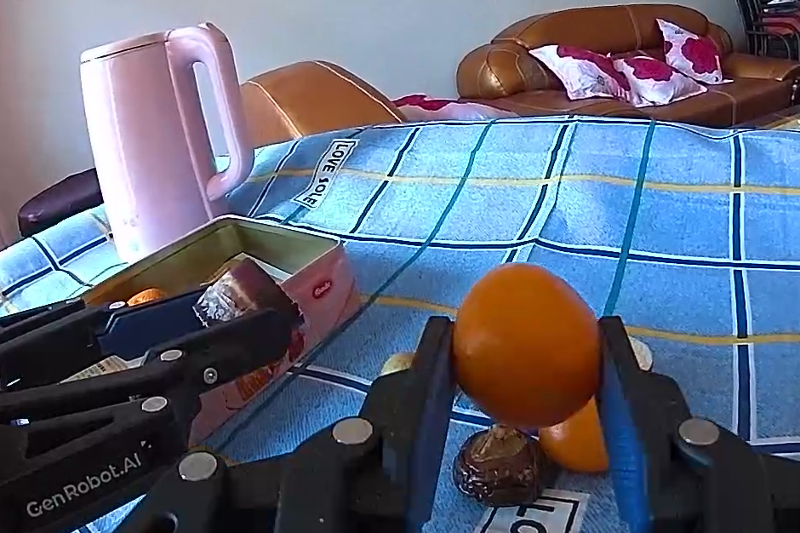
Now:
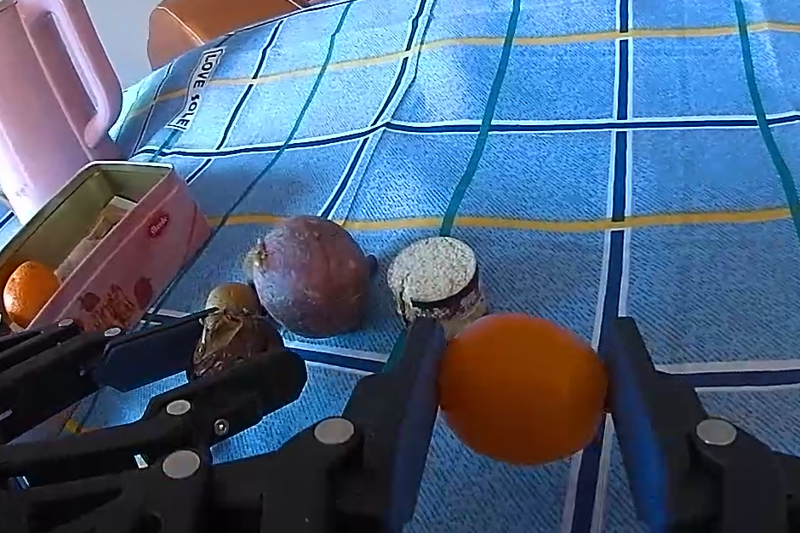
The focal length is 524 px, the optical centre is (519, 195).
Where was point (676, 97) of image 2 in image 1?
[779, 244]
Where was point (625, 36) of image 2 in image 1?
[738, 190]
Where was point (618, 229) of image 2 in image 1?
[743, 343]
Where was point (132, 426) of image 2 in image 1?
moved
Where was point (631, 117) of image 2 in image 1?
[744, 258]
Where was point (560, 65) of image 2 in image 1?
[684, 210]
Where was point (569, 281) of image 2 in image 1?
[710, 379]
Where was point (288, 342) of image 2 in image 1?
[465, 409]
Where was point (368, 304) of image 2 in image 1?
hidden
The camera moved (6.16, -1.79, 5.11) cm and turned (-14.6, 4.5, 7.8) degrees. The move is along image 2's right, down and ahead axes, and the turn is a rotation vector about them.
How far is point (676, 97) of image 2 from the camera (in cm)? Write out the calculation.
In image 1: (779, 244)
Lens distortion: too large to triangulate
Depth ≈ 29.0 cm
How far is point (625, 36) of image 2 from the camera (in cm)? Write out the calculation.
In image 1: (738, 190)
Lens distortion: too large to triangulate
Depth ≈ 32.3 cm
